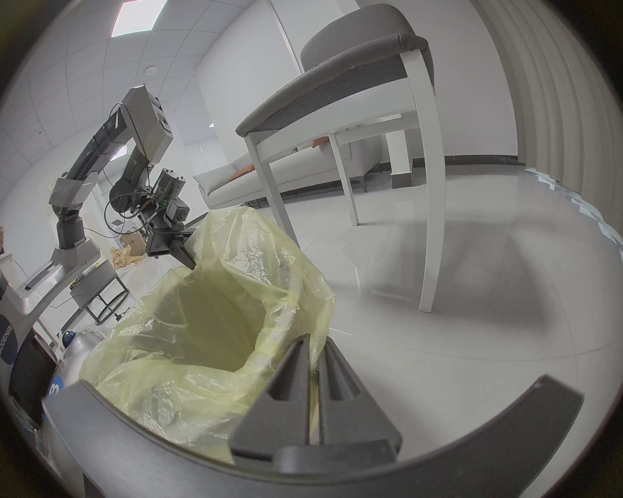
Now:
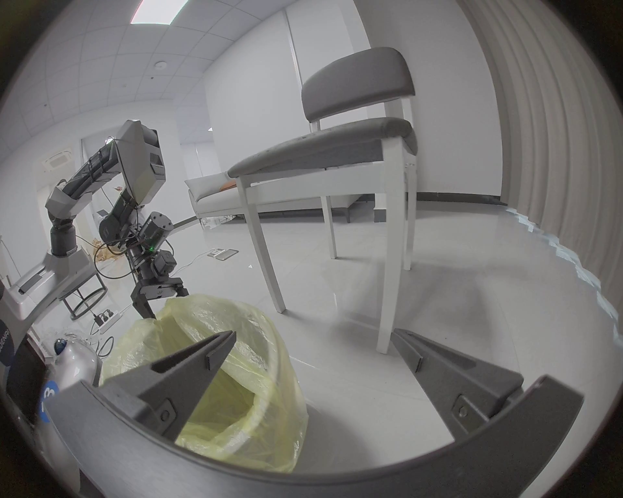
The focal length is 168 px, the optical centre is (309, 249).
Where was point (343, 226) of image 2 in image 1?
[361, 195]
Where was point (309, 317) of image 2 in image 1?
[338, 283]
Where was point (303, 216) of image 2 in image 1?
[317, 193]
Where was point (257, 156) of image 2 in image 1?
[266, 102]
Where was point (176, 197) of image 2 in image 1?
[187, 195]
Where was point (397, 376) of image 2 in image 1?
[446, 335]
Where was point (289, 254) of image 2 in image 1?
[308, 227]
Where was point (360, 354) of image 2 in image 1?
[402, 315]
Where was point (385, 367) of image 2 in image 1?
[432, 326]
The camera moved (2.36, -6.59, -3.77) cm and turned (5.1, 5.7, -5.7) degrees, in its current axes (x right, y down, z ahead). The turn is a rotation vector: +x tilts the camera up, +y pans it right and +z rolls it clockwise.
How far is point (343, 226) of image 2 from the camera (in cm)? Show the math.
In image 1: (361, 195)
Lens distortion: small
Corrected for the turn = (361, 195) rotated by (-5.1, -5.7, 5.7) degrees = (346, 217)
Shift in y = 217 − 226 = -9 px, too small to triangulate
Depth ≈ 117.7 cm
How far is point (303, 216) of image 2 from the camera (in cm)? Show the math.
In image 1: (317, 193)
Lens distortion: small
Corrected for the turn = (317, 193) rotated by (-5.1, -5.7, 5.7) degrees = (305, 209)
Shift in y = 209 − 216 = -7 px, too small to triangulate
Depth ≈ 164.1 cm
